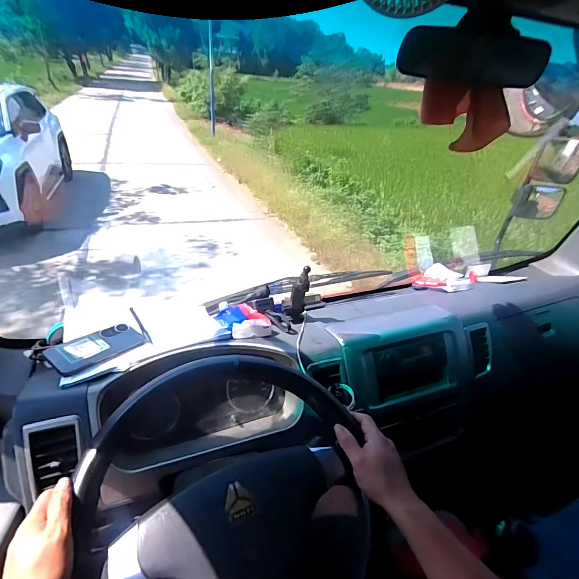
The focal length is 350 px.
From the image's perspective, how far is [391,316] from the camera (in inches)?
31.88

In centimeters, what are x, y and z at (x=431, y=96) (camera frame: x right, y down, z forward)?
(25.0, -34.0, 60.9)

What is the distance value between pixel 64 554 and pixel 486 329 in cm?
86.3

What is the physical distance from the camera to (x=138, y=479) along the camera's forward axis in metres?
0.577

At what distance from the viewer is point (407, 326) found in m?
0.752

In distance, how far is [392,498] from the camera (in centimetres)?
45.8

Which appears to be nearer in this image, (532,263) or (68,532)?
(68,532)

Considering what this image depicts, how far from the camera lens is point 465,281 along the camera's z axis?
1.004 m

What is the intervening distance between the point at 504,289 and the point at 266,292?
731mm

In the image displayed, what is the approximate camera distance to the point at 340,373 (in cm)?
69.8

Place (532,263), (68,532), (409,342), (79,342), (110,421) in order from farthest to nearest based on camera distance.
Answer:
(532,263) → (409,342) → (79,342) → (110,421) → (68,532)

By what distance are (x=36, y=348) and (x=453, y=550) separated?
77.5 cm

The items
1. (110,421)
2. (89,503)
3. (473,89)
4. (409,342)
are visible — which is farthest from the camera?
(409,342)

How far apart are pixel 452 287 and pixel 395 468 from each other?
65.8 cm

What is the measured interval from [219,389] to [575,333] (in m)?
0.981

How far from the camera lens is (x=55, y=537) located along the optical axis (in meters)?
0.364

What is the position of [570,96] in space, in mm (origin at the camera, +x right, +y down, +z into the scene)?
(839, -578, 1035)

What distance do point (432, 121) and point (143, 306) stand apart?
254.2cm

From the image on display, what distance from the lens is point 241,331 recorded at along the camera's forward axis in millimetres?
713

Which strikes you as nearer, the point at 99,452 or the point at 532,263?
the point at 99,452

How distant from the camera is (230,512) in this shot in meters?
0.443

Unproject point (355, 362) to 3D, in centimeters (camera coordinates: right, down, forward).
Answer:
(13.5, 15.0, 71.0)

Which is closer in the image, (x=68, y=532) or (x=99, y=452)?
(x=68, y=532)
